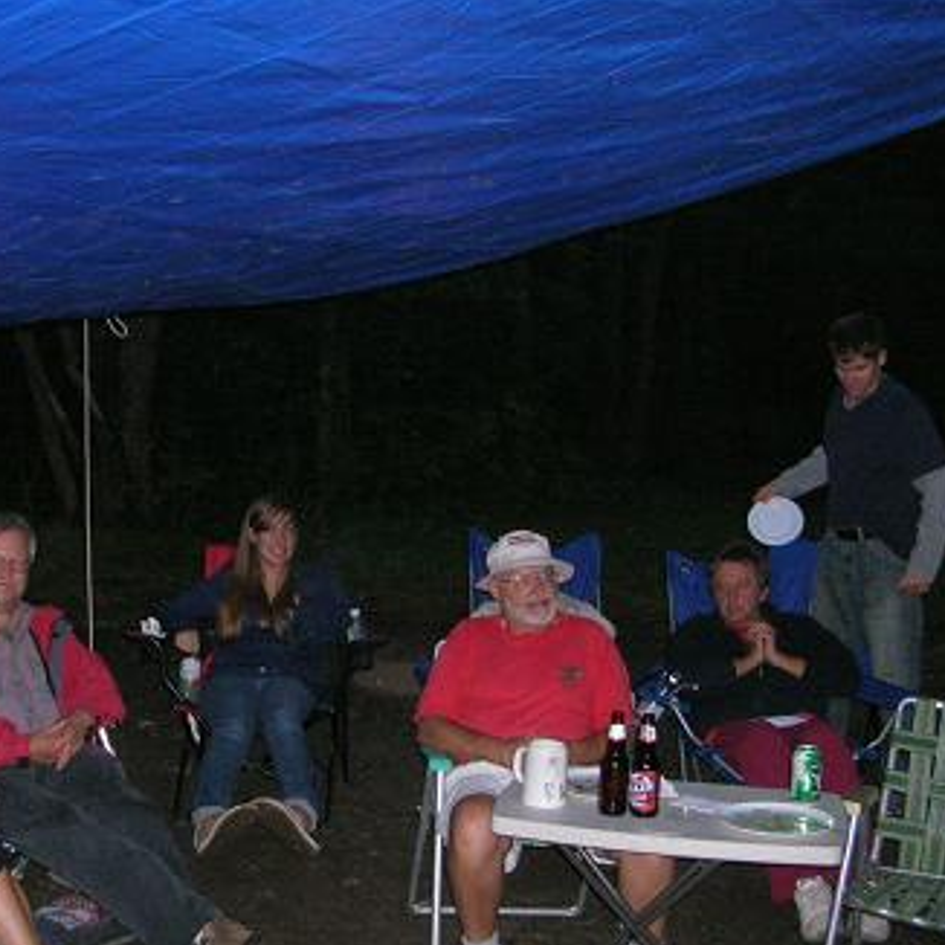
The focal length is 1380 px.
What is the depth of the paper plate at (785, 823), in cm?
312.1
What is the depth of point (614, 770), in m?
3.117
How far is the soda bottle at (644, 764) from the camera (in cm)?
309.4
